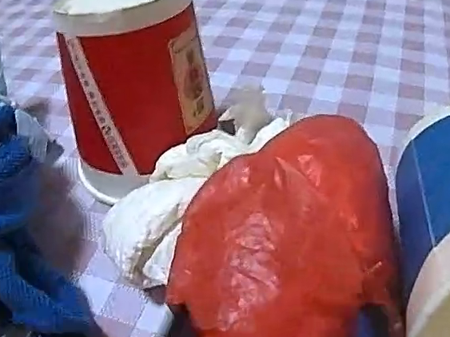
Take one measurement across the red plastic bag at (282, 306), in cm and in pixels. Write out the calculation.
Physical size ≈ 5.3 cm
Edge pixels: (187, 316), (399, 295)
Size in the image = √((399 − 187)² + (316 − 295)²) = 213 px
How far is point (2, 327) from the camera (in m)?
0.146
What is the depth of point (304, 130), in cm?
14.2
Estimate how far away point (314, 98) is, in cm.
24.7
